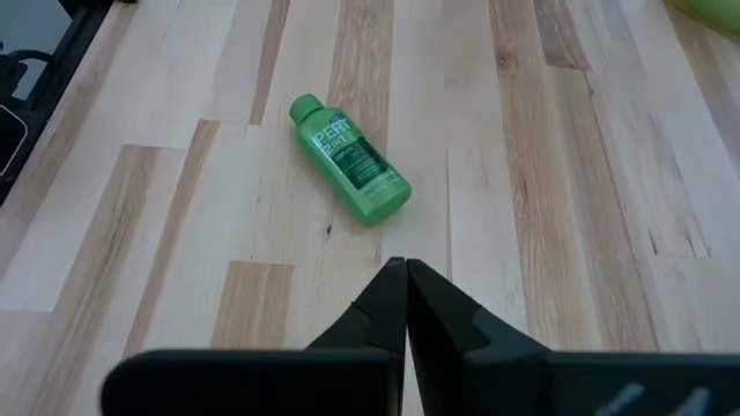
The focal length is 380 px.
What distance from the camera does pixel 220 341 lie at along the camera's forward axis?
0.204 metres

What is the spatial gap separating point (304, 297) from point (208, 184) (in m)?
0.099

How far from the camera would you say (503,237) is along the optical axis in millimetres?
245

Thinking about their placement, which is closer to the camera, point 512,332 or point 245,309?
point 512,332

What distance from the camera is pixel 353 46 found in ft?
1.030

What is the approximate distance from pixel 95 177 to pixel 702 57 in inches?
19.81

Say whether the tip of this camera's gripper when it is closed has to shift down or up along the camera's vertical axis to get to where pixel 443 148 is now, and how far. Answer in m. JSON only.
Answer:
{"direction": "up", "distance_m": 0.063}

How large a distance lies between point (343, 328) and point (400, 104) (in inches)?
9.76

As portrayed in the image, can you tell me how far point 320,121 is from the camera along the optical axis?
242mm

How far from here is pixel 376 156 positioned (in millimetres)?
234

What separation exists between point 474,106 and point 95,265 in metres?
0.277

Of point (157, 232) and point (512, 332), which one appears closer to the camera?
point (512, 332)

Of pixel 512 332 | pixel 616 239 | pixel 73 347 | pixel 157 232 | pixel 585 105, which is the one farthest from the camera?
pixel 585 105

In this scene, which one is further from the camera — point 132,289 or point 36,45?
point 36,45

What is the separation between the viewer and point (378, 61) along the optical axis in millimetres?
308

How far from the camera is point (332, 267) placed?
8.95 inches

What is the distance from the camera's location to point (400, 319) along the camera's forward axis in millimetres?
69

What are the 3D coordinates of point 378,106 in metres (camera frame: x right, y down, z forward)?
(0.008, -0.079, 0.287)

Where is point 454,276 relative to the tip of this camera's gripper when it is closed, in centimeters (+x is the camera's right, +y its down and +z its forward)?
(4.2, 2.2, 12.1)

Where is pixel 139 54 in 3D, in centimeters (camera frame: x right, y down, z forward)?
(-17.8, -12.1, 29.0)

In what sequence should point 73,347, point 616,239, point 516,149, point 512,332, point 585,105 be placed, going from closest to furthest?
point 512,332, point 73,347, point 616,239, point 516,149, point 585,105

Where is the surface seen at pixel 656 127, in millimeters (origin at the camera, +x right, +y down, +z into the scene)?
(230, -66, 297)

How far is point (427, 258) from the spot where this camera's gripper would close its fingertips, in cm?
12.9

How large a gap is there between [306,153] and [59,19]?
0.241 meters

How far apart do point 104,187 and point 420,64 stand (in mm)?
247

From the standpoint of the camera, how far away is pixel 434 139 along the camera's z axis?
0.277 metres

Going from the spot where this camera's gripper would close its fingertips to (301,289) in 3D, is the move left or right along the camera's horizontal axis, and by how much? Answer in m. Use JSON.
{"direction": "left", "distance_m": 0.050}
